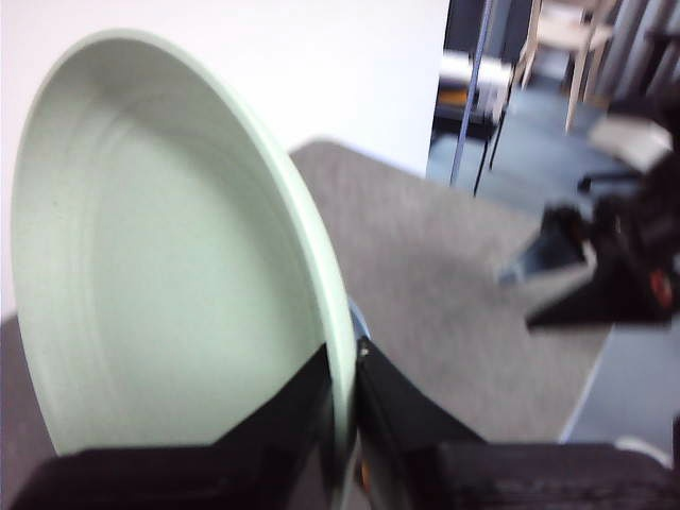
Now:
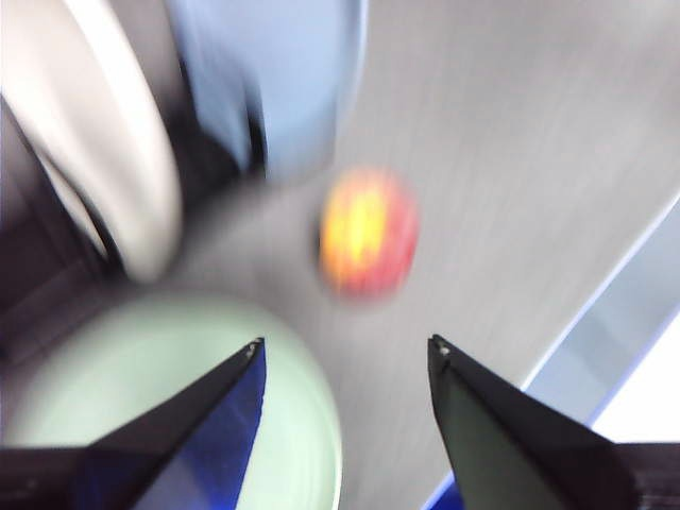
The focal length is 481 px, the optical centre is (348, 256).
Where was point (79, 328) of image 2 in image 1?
out of view
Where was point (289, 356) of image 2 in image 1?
out of view
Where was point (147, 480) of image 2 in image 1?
on the gripper
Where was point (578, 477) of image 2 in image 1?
on the gripper
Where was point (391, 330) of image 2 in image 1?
out of view
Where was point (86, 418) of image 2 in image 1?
out of view
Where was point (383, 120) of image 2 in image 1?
hidden
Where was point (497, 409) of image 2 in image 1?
on the gripper
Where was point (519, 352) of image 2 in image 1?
out of view
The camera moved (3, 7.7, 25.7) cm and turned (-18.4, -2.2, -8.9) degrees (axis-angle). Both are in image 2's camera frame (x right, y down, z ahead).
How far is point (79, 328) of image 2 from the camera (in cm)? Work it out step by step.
Same point in image 1: out of view, so can't triangulate
Estimated depth ≈ 36.1 cm
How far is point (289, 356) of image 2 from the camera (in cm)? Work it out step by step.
Same point in image 1: out of view, so can't triangulate
Estimated depth ≈ 36.1 cm
